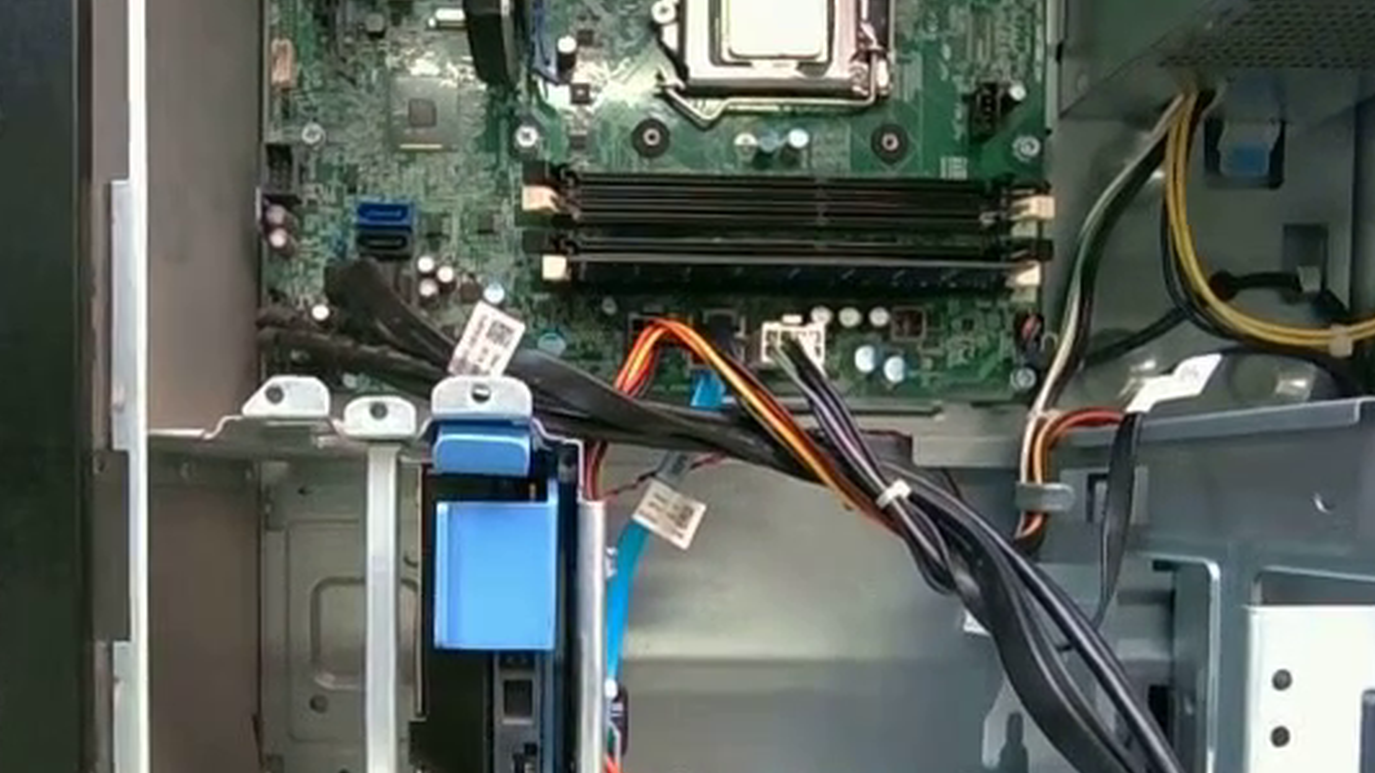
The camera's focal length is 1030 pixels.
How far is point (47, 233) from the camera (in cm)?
16.0
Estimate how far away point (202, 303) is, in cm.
25.5
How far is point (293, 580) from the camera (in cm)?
33.4
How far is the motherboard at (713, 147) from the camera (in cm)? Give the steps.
Actual span ≈ 24.2 cm
Edge pixels: (267, 147), (1045, 147)
Apparent span = 1045 − 267 = 778 px
Distance from the camera = focal length × actual span / apparent span = 1030 × 24.2 / 778 = 32.0 cm
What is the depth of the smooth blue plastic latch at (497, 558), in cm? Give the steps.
Actual span ≈ 2.6 cm
Edge pixels: (497, 502), (497, 650)
Apparent span = 650 − 502 = 148 px
Distance from the camera = focal length × actual span / apparent span = 1030 × 2.6 / 148 = 18.1 cm
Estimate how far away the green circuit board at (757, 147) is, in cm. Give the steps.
Actual span ≈ 24.1 cm
Edge pixels: (270, 147), (1045, 147)
Apparent span = 1045 − 270 = 775 px
Distance from the camera = focal length × actual span / apparent span = 1030 × 24.1 / 775 = 32.0 cm
